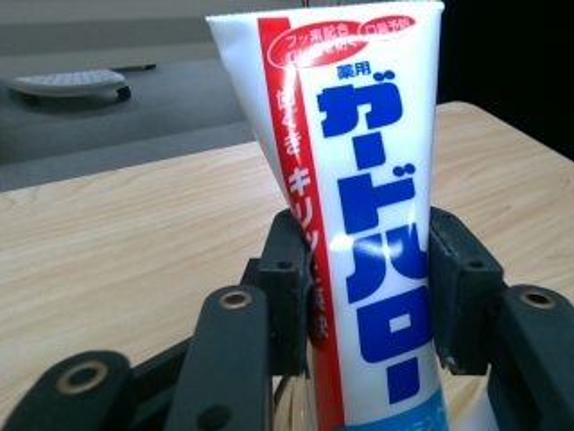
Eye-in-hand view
**Measure the straight-line distance from the point at x=203, y=106 to the tube at pixel x=370, y=288. Answer in millimeters. Roughly is fine.**
about 1628 mm

**Distance of the point at x=515, y=38 from the lens (millimeters)? Roughly is fine.**
about 957 mm

**Tell me the distance from the camera to the tube at pixel x=370, y=288. Answer in millimeters. Roughly is fine.**
about 84 mm

**Quick one: depth of the point at x=9, y=22 (millimeters)? Roughly is fine.**
about 986 mm

**Depth comparison between the point at x=422, y=228 and the point at x=203, y=106: which is farther?**
the point at x=203, y=106

